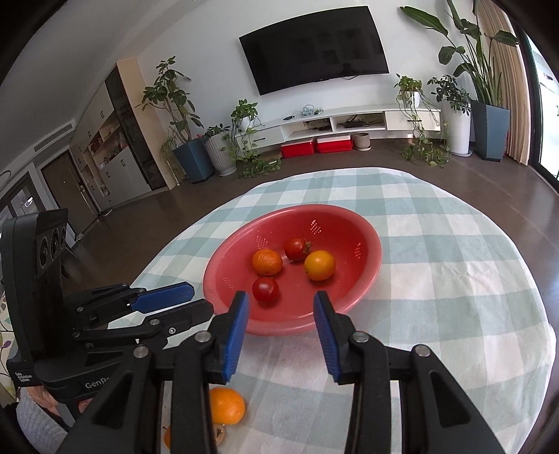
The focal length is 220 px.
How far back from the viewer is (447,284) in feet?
0.622

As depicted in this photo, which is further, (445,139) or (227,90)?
(227,90)

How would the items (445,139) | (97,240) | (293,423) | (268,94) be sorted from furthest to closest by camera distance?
(97,240)
(268,94)
(445,139)
(293,423)

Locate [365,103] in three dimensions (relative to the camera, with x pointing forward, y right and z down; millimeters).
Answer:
(1658, 828, -1366)

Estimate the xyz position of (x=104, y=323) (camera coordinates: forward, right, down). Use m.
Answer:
(0.127, -0.150, 0.069)

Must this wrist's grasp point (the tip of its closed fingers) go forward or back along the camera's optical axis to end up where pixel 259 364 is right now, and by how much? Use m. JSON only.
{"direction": "forward", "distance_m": 0.065}

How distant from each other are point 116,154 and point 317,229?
4.254 metres

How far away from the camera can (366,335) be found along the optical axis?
0.251 ft

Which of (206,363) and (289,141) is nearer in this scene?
(206,363)

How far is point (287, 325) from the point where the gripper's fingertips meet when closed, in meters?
0.037

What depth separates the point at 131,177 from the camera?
294.6 cm

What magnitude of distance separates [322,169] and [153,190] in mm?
2764

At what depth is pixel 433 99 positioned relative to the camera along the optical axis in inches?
48.46

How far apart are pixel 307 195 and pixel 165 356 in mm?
407

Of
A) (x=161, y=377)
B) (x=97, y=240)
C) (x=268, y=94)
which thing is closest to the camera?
(x=161, y=377)

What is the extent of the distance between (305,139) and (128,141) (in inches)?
107.01

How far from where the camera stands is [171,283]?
32.9cm

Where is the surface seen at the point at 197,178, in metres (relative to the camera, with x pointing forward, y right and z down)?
(2.442, -1.034, -0.805)

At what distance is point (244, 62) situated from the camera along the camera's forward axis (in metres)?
1.636

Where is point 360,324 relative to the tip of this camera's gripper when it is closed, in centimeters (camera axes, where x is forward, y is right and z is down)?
(6.7, 7.9, 4.6)

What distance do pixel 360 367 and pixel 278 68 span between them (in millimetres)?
2334

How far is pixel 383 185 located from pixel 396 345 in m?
0.321

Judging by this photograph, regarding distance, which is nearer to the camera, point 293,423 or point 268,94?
point 293,423

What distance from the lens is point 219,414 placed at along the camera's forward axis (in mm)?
135

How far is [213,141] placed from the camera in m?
2.070

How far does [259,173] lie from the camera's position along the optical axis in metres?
2.023

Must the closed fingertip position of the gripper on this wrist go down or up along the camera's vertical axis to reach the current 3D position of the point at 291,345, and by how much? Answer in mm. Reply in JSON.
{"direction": "down", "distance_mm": 69}
